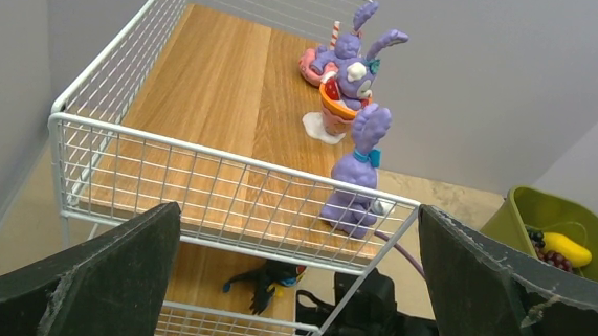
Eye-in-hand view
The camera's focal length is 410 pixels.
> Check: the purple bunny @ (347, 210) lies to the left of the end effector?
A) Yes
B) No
B
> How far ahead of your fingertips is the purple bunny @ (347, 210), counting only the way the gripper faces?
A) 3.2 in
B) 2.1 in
B
